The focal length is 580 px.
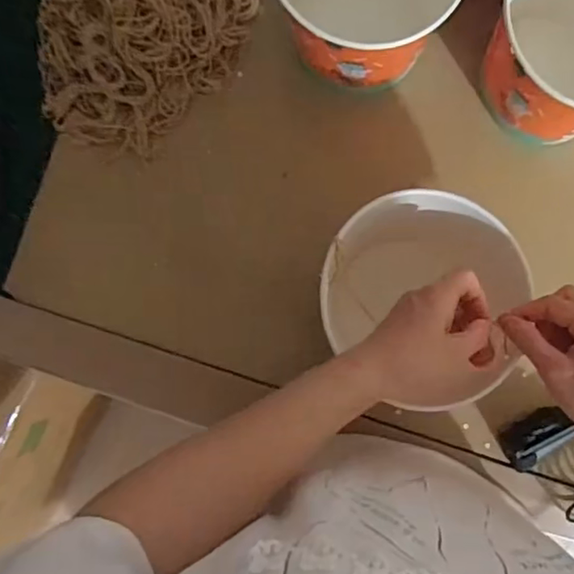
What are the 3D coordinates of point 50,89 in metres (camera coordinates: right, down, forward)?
(-0.216, -0.182, 0.571)

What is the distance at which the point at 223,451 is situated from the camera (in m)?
0.357

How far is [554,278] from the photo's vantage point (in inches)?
23.03

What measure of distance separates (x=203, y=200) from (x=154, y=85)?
12.6 cm

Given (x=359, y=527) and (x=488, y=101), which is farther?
(x=488, y=101)

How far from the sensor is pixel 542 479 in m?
0.540

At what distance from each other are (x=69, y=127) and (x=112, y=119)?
0.134ft

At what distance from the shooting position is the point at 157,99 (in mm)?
561

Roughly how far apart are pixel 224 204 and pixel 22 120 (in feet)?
0.693

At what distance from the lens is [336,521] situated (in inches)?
11.35

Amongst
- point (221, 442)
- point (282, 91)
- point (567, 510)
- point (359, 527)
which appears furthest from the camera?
point (282, 91)

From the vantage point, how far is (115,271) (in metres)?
0.619

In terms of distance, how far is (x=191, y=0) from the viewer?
529mm

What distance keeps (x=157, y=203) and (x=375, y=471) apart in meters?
0.367

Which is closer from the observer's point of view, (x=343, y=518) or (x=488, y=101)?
(x=343, y=518)

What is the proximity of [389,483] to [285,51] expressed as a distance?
17.02 inches

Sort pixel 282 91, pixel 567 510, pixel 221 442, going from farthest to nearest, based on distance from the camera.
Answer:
pixel 282 91 → pixel 567 510 → pixel 221 442

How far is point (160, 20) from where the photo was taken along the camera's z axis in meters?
0.526

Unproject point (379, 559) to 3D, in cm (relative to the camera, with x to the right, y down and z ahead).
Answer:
(4.2, 12.3, 25.1)

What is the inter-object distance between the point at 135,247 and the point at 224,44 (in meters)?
0.220

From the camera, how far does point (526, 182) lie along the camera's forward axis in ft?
1.930

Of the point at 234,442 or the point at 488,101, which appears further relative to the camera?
the point at 488,101

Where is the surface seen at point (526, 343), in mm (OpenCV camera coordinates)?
(170, 40, 390)
